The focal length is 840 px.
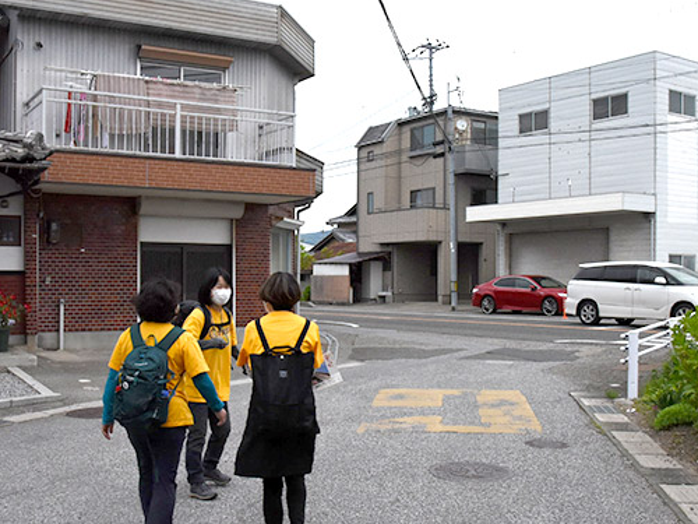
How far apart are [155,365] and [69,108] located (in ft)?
37.1

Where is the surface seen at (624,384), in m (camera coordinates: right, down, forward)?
(3.84, 1.71, 11.62)

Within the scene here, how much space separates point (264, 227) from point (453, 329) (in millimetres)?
7284

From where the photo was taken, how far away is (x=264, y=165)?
1563 centimetres

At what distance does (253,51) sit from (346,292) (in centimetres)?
2719

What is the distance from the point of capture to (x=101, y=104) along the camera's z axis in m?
14.8

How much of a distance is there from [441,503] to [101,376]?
8.01m

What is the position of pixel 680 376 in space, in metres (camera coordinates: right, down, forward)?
(3.37, 1.16, 8.46)

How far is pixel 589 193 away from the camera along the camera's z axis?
32.5 m

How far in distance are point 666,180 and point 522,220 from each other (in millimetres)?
6338

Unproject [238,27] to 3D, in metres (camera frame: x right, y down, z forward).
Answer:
(-2.18, -4.61, 16.78)

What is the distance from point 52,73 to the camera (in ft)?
51.0

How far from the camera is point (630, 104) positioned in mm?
31221

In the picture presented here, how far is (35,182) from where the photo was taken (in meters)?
13.9

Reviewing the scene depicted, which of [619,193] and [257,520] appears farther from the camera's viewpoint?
[619,193]

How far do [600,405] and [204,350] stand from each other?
5.83m

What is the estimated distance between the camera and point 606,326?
22794 millimetres

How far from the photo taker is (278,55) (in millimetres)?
17791

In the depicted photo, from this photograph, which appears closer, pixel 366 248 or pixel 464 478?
pixel 464 478

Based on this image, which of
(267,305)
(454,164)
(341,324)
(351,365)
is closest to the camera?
(267,305)

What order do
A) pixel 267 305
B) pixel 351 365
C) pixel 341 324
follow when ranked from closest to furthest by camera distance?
pixel 267 305 < pixel 351 365 < pixel 341 324

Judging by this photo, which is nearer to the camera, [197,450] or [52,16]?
[197,450]

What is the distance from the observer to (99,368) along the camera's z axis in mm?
13536
